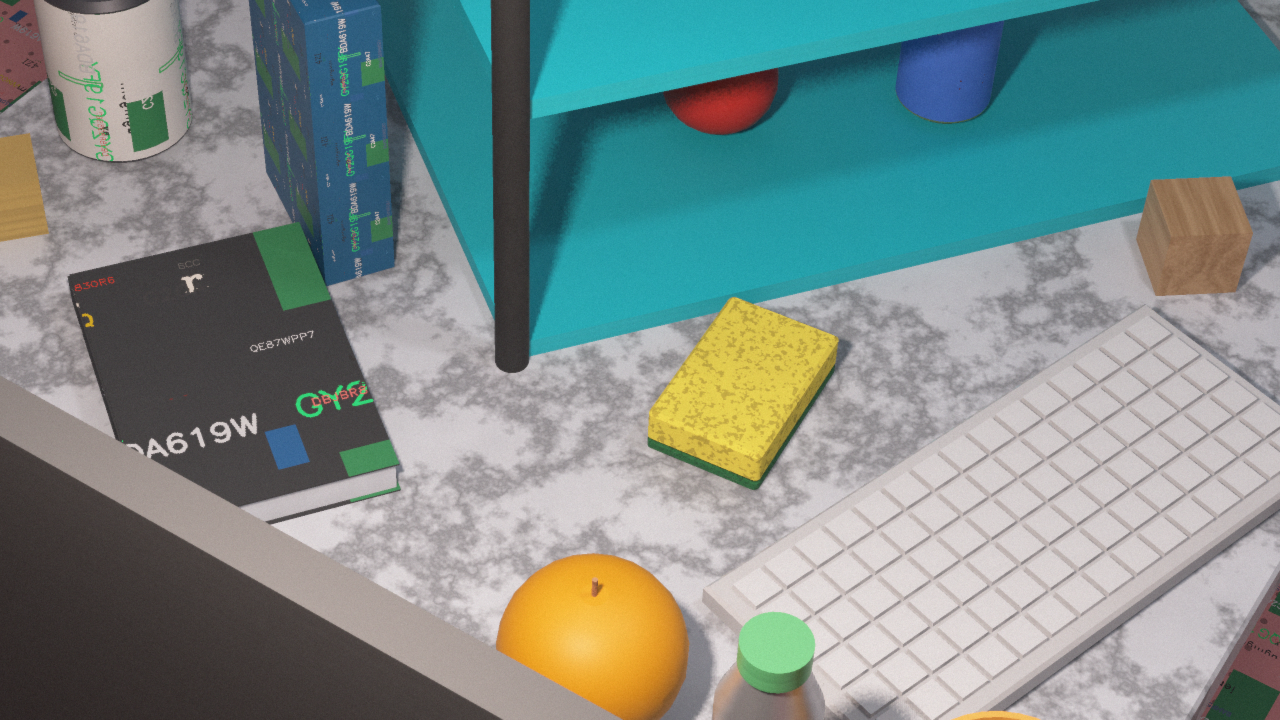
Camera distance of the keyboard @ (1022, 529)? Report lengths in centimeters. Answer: About 115.3 cm.
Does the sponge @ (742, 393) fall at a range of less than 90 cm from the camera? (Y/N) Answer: N.
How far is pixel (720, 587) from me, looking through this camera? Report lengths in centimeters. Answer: About 112.7 cm.
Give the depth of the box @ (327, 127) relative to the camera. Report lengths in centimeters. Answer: About 119.6 cm.
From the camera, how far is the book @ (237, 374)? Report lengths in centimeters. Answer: About 120.0 cm.
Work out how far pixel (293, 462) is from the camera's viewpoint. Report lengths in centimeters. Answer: About 116.3 cm.
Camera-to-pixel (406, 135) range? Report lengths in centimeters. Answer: About 135.5 cm.
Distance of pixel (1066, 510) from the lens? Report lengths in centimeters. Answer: About 116.2 cm.
